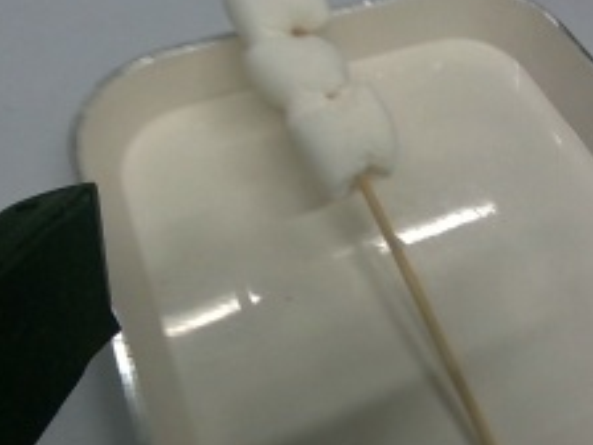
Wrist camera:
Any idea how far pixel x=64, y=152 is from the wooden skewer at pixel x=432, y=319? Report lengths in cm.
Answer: Somewhere around 11 cm.
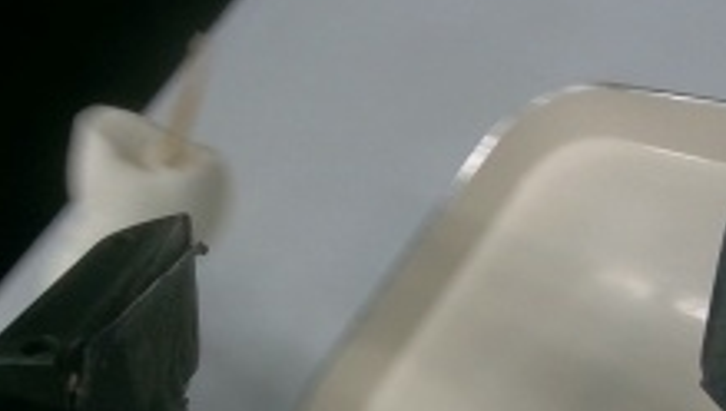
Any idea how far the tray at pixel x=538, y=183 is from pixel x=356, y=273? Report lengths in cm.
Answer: Somewhere around 7 cm.
